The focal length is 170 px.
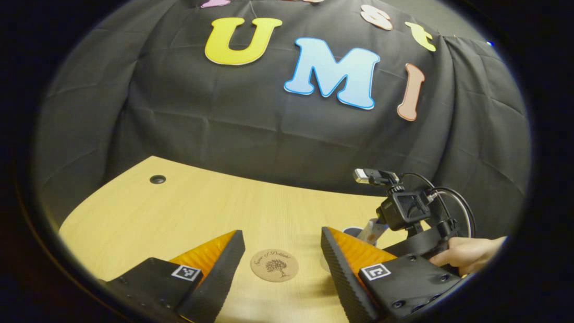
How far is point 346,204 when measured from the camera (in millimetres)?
650

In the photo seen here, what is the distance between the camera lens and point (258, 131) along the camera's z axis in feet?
2.49

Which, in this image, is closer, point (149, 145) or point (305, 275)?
point (305, 275)

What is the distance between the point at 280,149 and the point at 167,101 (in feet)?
2.23

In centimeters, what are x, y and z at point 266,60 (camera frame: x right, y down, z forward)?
(-9.5, -52.8, 63.8)

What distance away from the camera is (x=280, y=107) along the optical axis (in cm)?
72.3

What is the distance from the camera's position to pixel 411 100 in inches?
26.64

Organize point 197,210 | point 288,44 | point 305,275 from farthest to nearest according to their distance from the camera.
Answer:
point 288,44 > point 197,210 > point 305,275

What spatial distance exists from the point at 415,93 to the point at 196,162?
1.29 m

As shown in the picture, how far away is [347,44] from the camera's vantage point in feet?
1.96

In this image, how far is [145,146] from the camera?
0.73 metres

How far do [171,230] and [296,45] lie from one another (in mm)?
942

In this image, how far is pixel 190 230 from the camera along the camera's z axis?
33.8cm

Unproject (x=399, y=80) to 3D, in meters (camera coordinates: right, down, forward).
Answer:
(0.614, -0.495, 0.655)

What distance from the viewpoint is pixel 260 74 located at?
66.2 cm

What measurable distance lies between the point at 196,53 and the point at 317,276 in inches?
43.56

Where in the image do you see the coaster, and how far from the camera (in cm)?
(273,265), 30.9 cm
